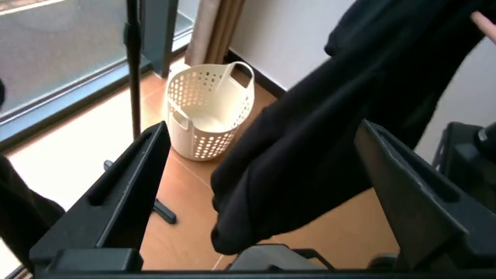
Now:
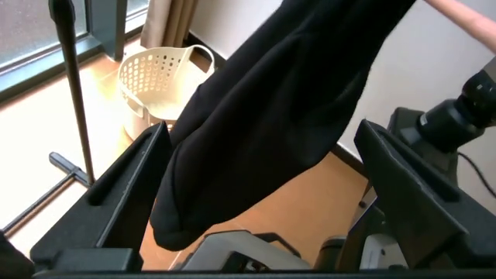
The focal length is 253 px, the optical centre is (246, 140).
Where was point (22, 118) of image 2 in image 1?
[83, 129]
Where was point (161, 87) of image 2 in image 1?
[203, 102]
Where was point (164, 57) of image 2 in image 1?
[207, 74]
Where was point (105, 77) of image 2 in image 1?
[152, 92]
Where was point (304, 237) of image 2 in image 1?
[343, 256]
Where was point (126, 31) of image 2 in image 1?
[173, 50]
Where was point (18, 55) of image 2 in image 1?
[84, 74]
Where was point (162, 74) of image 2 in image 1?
[204, 90]
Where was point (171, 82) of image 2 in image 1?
[212, 97]
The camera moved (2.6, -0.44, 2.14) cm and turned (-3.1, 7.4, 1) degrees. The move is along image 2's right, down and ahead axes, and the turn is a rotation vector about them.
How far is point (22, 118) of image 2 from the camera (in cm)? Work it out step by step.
In image 1: (83, 129)
Lens distortion: small
Without the rotation = (83, 129) rotated by (3.1, -7.4, -1) degrees = (31, 117)
Disparity in x = 31 − 22 = 9 px, too small to triangulate
Depth by eye ≈ 102.7 cm
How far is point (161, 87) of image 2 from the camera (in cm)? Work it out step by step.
In image 1: (203, 102)
Lens distortion: small
Without the rotation = (203, 102) rotated by (3.1, -7.4, -1) degrees = (167, 88)
Disparity in x = 167 − 161 = 6 px, too small to triangulate
Depth by eye ≈ 126.9 cm
